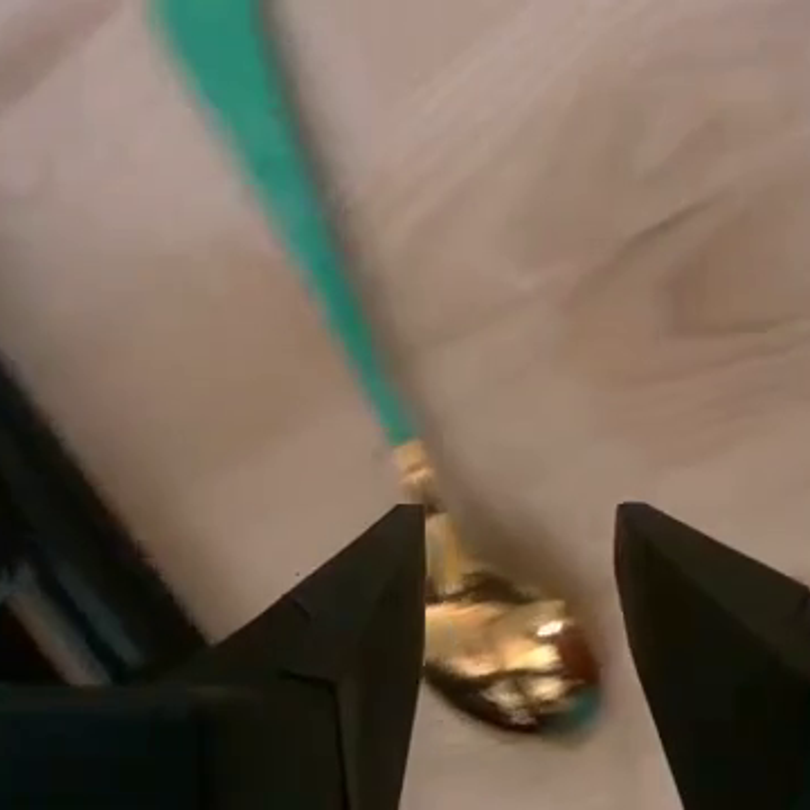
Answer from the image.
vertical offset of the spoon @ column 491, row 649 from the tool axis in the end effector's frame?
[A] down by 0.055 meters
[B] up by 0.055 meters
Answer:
A
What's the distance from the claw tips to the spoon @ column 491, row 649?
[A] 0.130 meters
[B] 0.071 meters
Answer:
B
